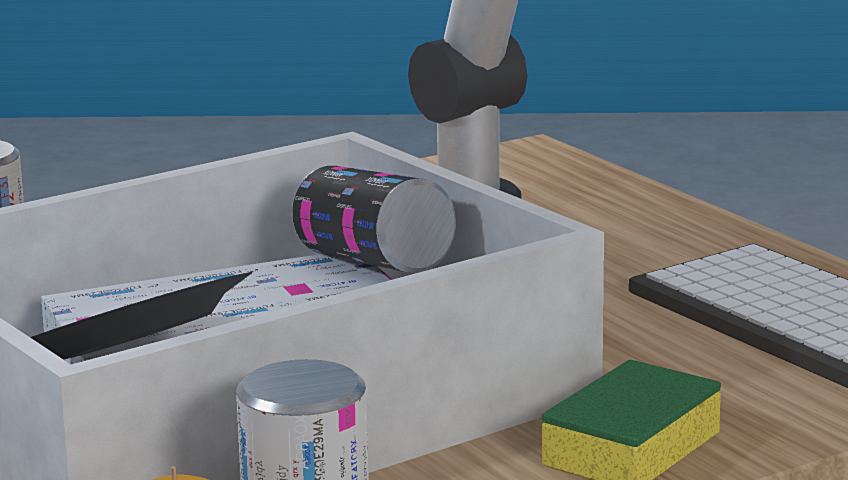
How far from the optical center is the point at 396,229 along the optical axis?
4.891ft

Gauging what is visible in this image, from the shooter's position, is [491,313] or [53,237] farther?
[53,237]

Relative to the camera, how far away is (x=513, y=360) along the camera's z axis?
1426 millimetres

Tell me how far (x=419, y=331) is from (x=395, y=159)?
0.27 meters

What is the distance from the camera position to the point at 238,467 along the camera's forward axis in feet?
4.32

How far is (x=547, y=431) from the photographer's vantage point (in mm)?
1371

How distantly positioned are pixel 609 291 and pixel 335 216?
25.8 cm

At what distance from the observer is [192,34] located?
4738 millimetres

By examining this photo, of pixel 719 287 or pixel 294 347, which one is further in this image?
pixel 719 287

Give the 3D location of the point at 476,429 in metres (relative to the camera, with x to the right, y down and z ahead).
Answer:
(0.034, 0.124, 1.423)

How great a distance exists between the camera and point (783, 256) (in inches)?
66.72

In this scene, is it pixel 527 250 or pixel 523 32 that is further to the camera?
pixel 523 32

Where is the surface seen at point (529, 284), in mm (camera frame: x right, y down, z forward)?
(69, 29, 1417)

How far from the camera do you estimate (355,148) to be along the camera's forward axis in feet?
5.42

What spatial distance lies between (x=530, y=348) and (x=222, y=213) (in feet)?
0.97

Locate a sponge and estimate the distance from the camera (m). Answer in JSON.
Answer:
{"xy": [631, 423], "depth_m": 1.354}

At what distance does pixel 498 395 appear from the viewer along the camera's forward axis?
1427 mm

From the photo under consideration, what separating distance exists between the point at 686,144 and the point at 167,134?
1.11m
